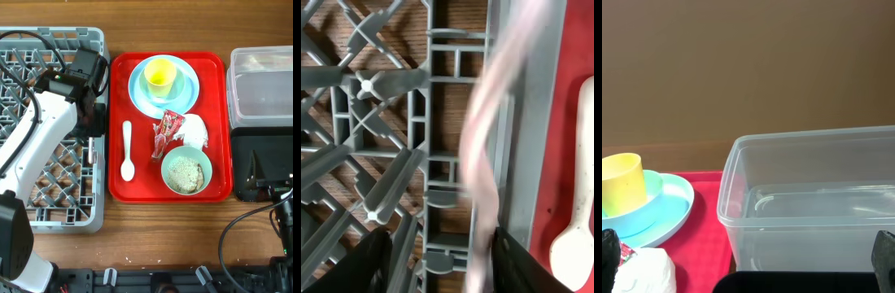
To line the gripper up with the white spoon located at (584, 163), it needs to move 98 mm right.
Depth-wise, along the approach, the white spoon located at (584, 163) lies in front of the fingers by 84 mm.
